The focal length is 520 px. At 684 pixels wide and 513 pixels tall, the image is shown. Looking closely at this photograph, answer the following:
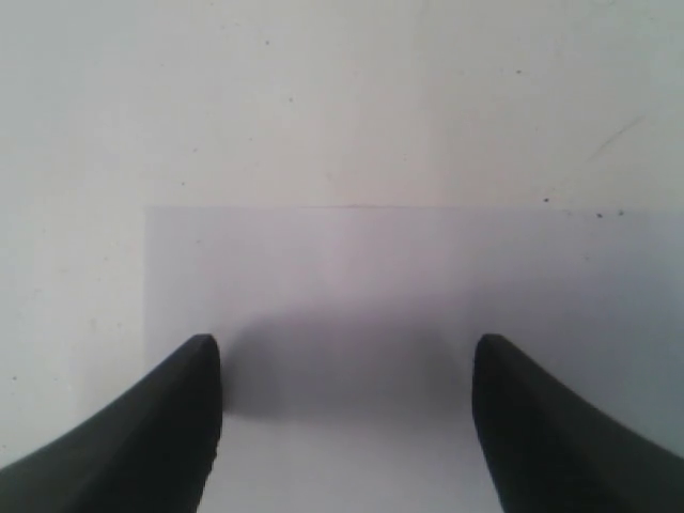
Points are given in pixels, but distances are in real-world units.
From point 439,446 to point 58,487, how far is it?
0.300 feet

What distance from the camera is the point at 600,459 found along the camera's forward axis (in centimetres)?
7.1

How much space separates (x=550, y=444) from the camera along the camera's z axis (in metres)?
0.081

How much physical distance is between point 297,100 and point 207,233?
4.0 centimetres

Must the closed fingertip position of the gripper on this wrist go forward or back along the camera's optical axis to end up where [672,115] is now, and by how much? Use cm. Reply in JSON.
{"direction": "forward", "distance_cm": 2.0}

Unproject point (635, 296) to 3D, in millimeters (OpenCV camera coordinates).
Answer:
(76, 16, 136)

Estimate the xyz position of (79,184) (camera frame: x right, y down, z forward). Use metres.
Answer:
(-0.063, -0.012, 0.128)

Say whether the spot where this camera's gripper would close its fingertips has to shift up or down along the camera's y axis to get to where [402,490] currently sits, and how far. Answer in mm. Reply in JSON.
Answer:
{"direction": "down", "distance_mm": 31}

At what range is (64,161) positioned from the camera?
0.420ft

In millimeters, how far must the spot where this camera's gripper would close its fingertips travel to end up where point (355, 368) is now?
11

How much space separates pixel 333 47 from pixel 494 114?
0.045 metres

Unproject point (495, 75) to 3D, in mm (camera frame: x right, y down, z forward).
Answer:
(40, -41, 137)

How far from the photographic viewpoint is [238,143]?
0.430 ft

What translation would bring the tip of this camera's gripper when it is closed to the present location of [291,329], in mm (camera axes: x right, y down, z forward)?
(-14, -8, 10)

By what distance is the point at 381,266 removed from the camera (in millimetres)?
132

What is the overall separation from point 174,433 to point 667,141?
137mm

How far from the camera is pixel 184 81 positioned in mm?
131

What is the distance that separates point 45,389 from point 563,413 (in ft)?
0.370

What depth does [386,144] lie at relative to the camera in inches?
5.26

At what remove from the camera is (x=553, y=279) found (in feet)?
0.442

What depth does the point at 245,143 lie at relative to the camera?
0.131m
